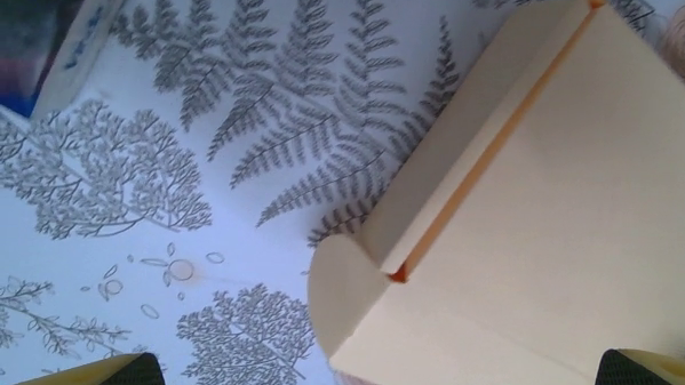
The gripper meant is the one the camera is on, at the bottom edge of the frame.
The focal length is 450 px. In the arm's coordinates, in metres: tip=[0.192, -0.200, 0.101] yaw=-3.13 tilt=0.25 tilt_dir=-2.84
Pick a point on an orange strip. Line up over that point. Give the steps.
Orange strip: pixel (596, 2)
Going straight down, the gripper lands at: (321, 214)
Error right in the image ≈ 0.077 m
Error up in the image ≈ 0.073 m
Image right, in the arm's axes = (cos(yaw), sin(yaw)) = (cos(-3.13), sin(-3.13)) = (-1.000, -0.012)
Image up, in the arm's axes = (-sin(yaw), cos(yaw)) = (0.012, -1.000)
Move = error right · image right + error up · image up = 0.077 · (-1.000, -0.012) + 0.073 · (0.012, -1.000) = (-0.076, -0.074) m
Target = tip + move = (0.192, -0.200) + (-0.076, -0.074) = (0.116, -0.274) m
Length of the move = √((-0.076)² + (-0.074)²) = 0.106 m
Lined up before moving (within 0.02 m)? 0.106 ≥ 0.02, so no
